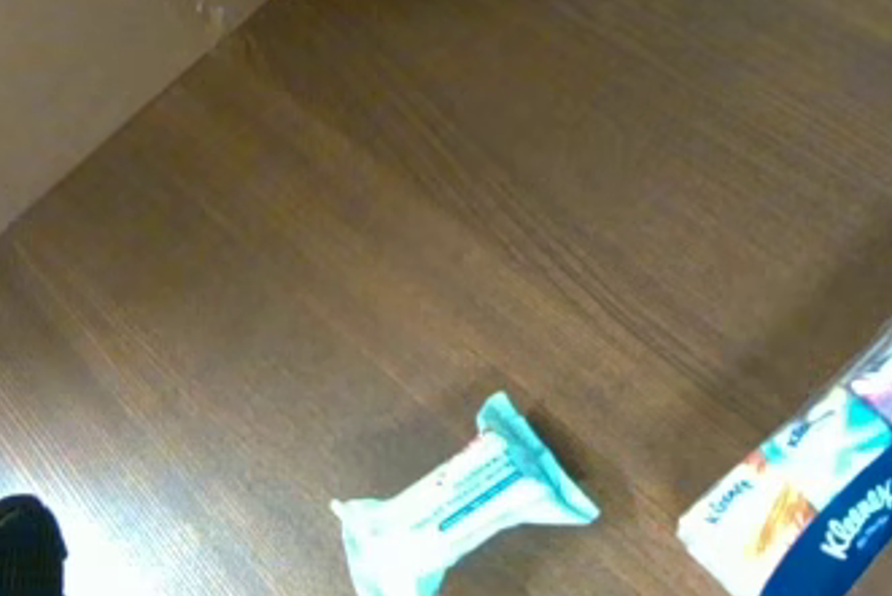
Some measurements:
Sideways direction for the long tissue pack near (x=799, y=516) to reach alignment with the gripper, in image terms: left.
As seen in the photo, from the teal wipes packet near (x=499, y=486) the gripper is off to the right.
